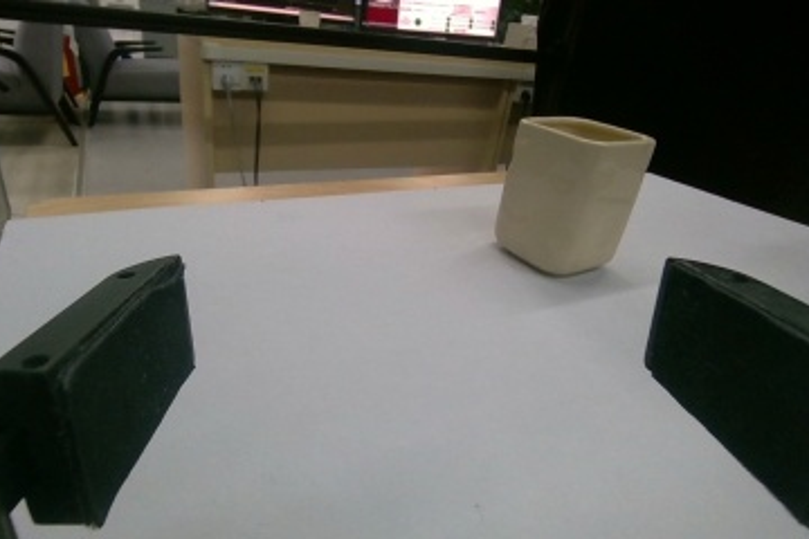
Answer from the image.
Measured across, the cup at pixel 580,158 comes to 9.5 cm.
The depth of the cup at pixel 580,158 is 33.8 cm.
